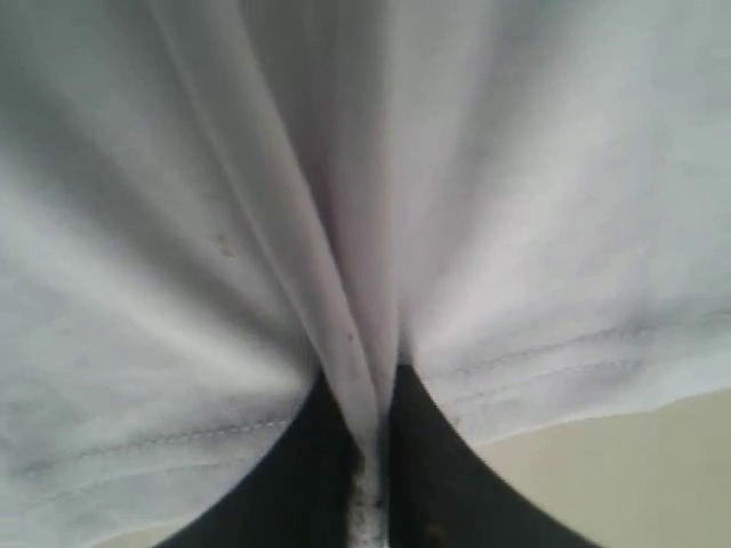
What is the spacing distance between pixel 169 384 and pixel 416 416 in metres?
0.057

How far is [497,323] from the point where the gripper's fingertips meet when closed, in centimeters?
3.3

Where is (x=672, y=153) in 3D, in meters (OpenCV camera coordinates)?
(0.059, -0.019, 0.109)

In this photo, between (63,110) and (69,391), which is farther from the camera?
(69,391)

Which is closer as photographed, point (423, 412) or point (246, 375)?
point (423, 412)

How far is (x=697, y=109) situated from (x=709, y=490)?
0.094m

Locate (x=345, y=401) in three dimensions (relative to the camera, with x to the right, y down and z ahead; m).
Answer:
(-0.003, 0.026, 0.099)

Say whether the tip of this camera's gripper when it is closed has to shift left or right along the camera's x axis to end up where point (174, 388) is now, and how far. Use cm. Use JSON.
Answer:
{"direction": "left", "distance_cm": 4.2}

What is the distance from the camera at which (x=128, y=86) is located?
91 millimetres

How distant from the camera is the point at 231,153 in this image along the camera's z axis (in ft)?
0.317

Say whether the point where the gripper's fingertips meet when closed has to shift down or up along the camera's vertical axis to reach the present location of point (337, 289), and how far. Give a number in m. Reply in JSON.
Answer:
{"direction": "up", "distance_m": 0.027}

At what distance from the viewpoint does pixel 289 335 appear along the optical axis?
11.5 centimetres

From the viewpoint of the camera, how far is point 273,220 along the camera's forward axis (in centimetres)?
10.2

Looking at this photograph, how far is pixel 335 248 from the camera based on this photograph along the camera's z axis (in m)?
0.104

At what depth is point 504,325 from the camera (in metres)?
0.123

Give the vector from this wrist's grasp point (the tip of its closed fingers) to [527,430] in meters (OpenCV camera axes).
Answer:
(0.036, 0.007, 0.010)

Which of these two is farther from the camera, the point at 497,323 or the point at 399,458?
the point at 497,323

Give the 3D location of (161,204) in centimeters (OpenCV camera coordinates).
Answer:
(-3.6, -0.9, 10.1)

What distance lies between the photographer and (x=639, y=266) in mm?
121

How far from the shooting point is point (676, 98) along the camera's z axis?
0.340ft

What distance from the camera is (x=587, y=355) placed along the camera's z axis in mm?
129

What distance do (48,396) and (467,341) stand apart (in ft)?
0.288

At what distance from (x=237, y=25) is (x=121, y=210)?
0.126 ft

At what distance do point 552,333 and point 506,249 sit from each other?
0.027 meters

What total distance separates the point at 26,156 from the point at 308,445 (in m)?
0.065
